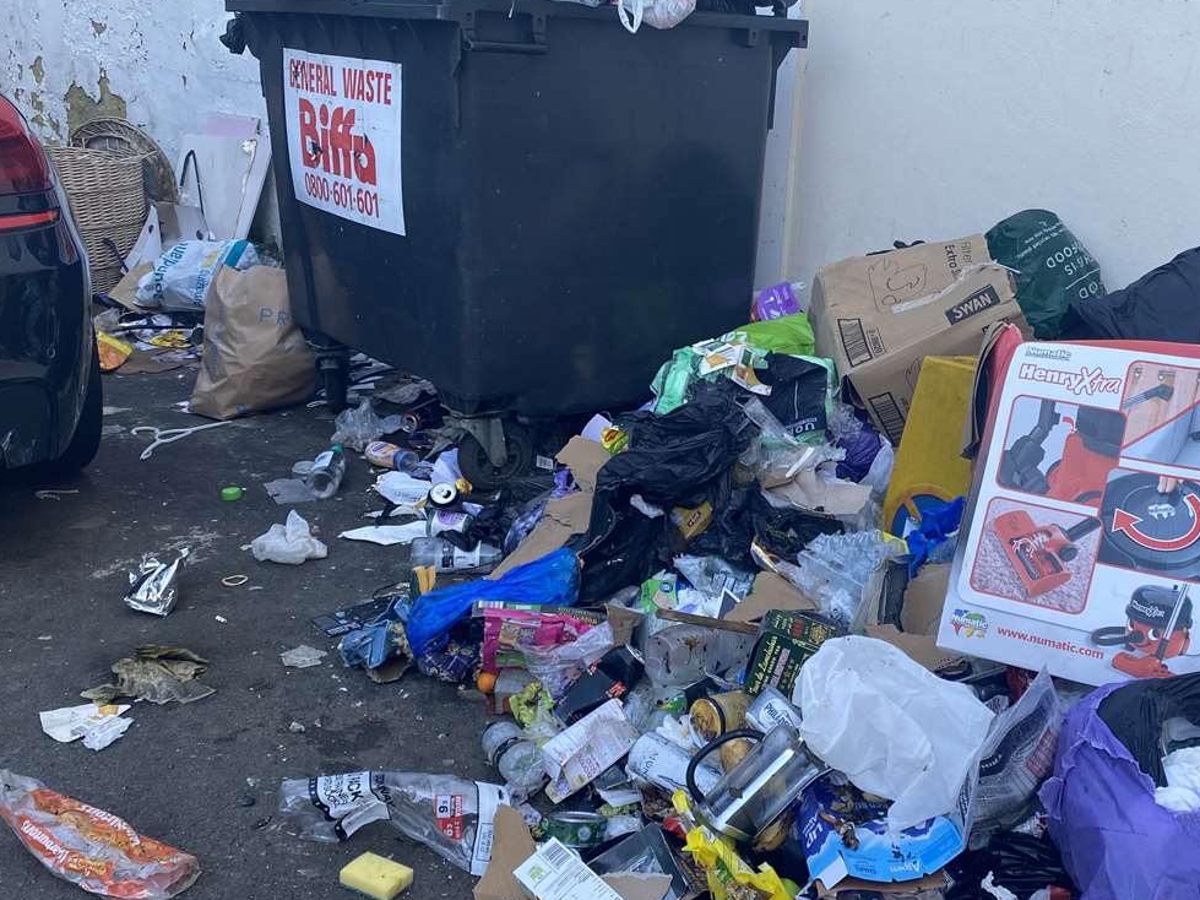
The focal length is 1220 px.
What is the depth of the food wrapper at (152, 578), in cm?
326.6
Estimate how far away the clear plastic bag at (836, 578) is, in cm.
310.2
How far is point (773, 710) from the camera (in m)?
2.561
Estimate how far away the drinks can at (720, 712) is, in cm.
264.5
